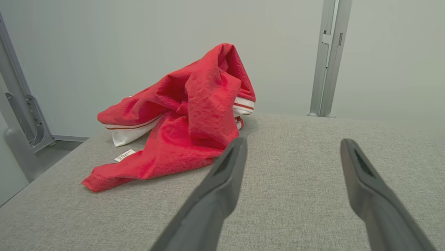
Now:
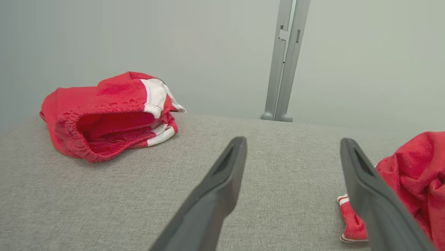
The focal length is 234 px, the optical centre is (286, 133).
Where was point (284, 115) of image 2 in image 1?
[328, 115]
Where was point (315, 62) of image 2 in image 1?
[357, 63]
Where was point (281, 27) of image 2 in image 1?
[324, 32]
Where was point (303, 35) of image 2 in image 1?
[346, 38]
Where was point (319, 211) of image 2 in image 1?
hidden
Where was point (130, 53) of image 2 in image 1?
hidden
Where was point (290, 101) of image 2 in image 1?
[334, 102]
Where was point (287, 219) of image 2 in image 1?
[341, 194]
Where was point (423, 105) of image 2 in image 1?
out of view
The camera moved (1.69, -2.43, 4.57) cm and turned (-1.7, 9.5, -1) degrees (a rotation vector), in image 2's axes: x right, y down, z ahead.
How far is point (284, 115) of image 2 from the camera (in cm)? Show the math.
Match in image 1: (328, 115)
Lens distortion: small
Without the rotation = (328, 115) rotated by (1.7, -9.5, 1) degrees = (289, 109)
Disparity in y = 109 - 115 = -6 px, too small to triangulate
Depth by eye ≈ 77.1 cm
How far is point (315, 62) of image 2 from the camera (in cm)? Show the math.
Match in image 1: (357, 63)
Lens distortion: small
Without the rotation = (357, 63) rotated by (1.7, -9.5, 1) degrees = (318, 59)
Disparity in x = 318 - 315 = 3 px, too small to triangulate
Depth by eye ≈ 69.7 cm
